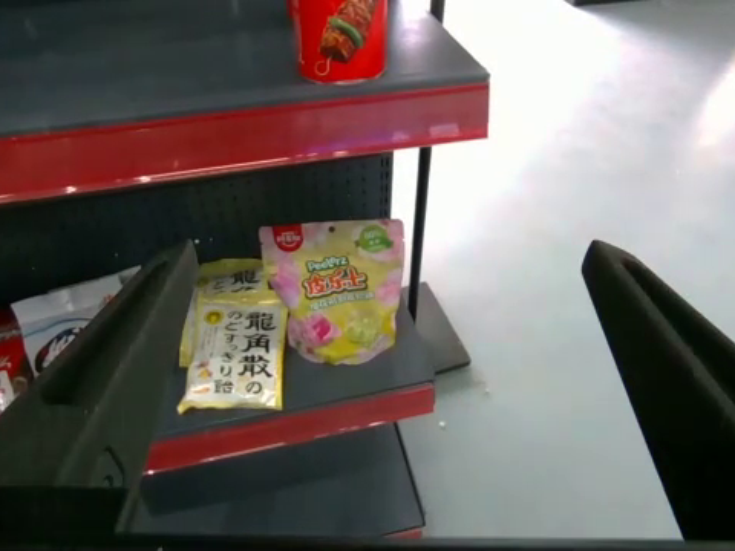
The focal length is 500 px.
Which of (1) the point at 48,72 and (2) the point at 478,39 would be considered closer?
(1) the point at 48,72

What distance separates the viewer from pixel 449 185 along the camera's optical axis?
186.9 centimetres

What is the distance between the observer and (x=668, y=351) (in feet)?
0.306

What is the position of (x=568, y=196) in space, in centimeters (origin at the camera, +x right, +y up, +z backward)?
(72.6, 28.3, -184.6)

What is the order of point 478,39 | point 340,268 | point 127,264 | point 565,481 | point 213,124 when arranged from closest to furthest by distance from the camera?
1. point 213,124
2. point 340,268
3. point 127,264
4. point 565,481
5. point 478,39

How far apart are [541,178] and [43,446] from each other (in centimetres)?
200.5

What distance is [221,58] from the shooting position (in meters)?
0.399

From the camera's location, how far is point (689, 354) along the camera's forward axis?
0.090 meters

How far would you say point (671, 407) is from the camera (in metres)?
0.093

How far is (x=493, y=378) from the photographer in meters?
1.312

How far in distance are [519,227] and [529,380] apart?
606 millimetres

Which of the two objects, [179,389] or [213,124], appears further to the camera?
[179,389]

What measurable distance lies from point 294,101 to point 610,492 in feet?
3.752

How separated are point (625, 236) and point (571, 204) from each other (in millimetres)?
208

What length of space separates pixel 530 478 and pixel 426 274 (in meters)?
0.646

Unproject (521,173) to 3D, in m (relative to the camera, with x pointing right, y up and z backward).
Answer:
(0.582, 0.383, -1.929)

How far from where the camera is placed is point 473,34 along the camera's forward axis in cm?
277.7

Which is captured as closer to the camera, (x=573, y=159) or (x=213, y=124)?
(x=213, y=124)

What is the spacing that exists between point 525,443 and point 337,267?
817 mm

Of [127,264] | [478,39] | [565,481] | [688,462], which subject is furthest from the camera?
[478,39]

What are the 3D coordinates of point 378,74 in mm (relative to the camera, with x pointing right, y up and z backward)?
(9, 146, -369)

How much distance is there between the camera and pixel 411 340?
0.737 metres

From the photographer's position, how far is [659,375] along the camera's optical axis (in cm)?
9.7
